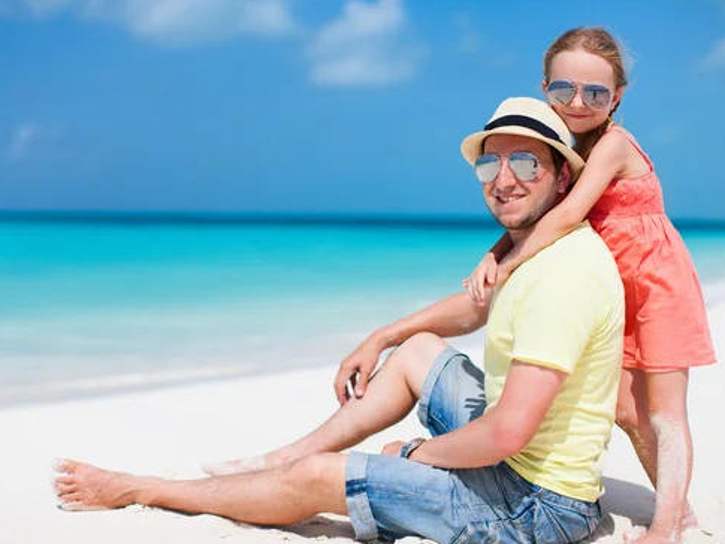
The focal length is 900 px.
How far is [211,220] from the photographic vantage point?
2781 inches

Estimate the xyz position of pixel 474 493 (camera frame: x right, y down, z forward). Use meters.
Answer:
(0.37, 0.72, 2.95)

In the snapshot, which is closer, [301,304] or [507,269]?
[507,269]

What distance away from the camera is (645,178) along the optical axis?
329 centimetres

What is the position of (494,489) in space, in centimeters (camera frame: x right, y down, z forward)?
(43, 71, 294)

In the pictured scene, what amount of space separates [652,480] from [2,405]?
4.32 meters

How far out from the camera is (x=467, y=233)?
47.4 meters

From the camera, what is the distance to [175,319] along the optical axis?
10.9 metres

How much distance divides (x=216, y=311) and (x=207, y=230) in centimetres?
3320

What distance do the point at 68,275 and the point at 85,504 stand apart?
1477 cm

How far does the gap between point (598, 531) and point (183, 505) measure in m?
1.56

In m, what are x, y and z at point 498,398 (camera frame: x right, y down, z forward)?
(0.44, 0.41, 2.92)

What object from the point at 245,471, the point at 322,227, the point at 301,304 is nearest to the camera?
the point at 245,471

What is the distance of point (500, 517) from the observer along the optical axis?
2975mm

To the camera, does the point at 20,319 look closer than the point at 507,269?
No

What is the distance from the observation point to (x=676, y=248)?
10.6ft

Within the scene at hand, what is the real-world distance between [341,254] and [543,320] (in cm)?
2299

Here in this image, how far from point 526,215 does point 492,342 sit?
18.4 inches

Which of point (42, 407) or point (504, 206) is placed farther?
point (42, 407)

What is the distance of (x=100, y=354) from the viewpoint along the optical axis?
322 inches

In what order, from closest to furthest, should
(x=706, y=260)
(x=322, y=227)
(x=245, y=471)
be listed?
(x=245, y=471) < (x=706, y=260) < (x=322, y=227)

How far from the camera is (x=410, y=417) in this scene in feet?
17.7

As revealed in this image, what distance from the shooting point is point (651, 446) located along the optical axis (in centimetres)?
341
